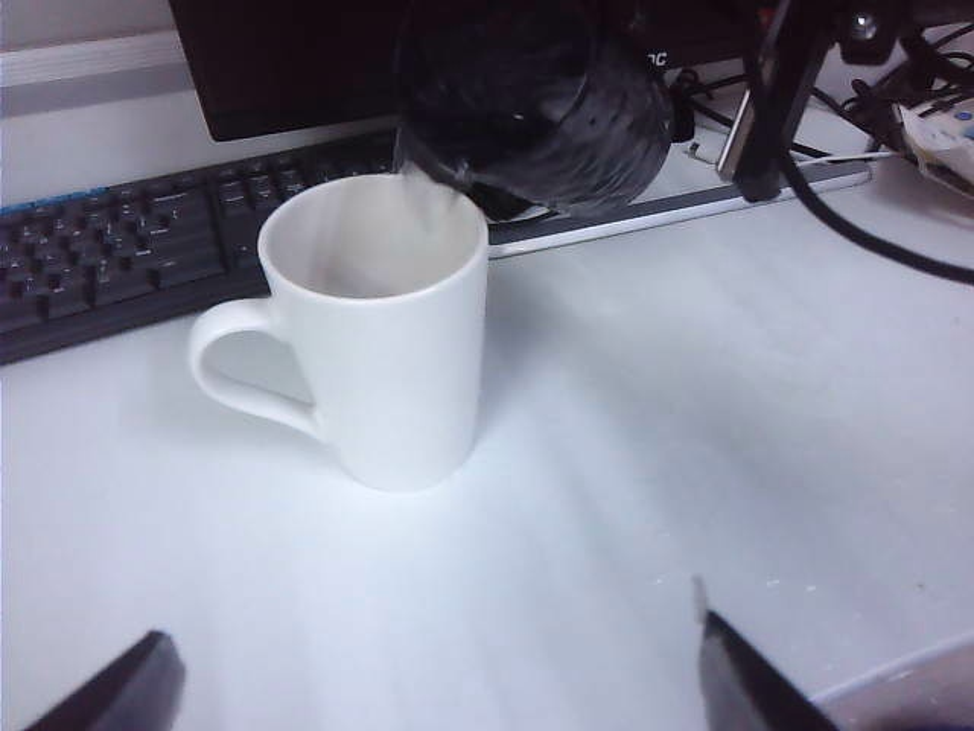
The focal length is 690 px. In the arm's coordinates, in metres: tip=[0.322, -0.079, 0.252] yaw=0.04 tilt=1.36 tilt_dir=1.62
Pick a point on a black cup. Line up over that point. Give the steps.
Black cup: pixel (533, 99)
Spot straight below the gripper: below the picture
Offset right in the picture ≈ 0.018 m
Offset up in the picture ≈ 0.180 m
Picture right, in the arm's axes = (cos(yaw), sin(yaw)) = (cos(0.04), sin(0.04)) = (0.999, 0.040)
Picture up, in the arm's axes = (-sin(yaw), cos(yaw)) = (-0.040, 0.999)
Move = offset right × picture right + offset up × picture up = 0.018 × (0.999, 0.040) + 0.180 × (-0.040, 0.999) = (0.011, 0.181) m
Goal = tip + move = (0.322, -0.079) + (0.011, 0.181) = (0.333, 0.102) m
Length of the move = √(0.011² + 0.181²) = 0.181 m
Lined up before moving (within 0.02 m)? 0.181 ≥ 0.02, so no
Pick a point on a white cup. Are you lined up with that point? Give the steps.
White cup: pixel (382, 351)
Spot straight below the gripper: below the picture
Offset right in the picture ≈ -0.036 m
Offset up in the picture ≈ 0.146 m
Picture right, in the arm's axes = (cos(yaw), sin(yaw)) = (cos(0.04), sin(0.04)) = (0.999, 0.040)
Picture up, in the arm's axes = (-sin(yaw), cos(yaw)) = (-0.040, 0.999)
Move = offset right × picture right + offset up × picture up = -0.036 × (0.999, 0.040) + 0.146 × (-0.040, 0.999) = (-0.042, 0.144) m
Goal = tip + move = (0.322, -0.079) + (-0.042, 0.144) = (0.280, 0.065) m
Length of the move = √((-0.042)² + 0.144²) = 0.150 m
Lined up (within 0.02 m)? 0.150 ≥ 0.02, so no
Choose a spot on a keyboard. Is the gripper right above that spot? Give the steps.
Keyboard: pixel (107, 259)
Spot straight below the gripper: below the picture
Offset right in the picture ≈ -0.226 m
Offset up in the picture ≈ 0.299 m
Picture right, in the arm's axes = (cos(yaw), sin(yaw)) = (cos(0.04), sin(0.04)) = (0.999, 0.040)
Picture up, in the arm's axes = (-sin(yaw), cos(yaw)) = (-0.040, 0.999)
Move = offset right × picture right + offset up × picture up = -0.226 × (0.999, 0.040) + 0.299 × (-0.040, 0.999) = (-0.238, 0.290) m
Goal = tip + move = (0.322, -0.079) + (-0.238, 0.290) = (0.084, 0.211) m
Length of the move = √((-0.238)² + 0.290²) = 0.375 m
Lined up (within 0.02 m)? 0.375 ≥ 0.02, so no
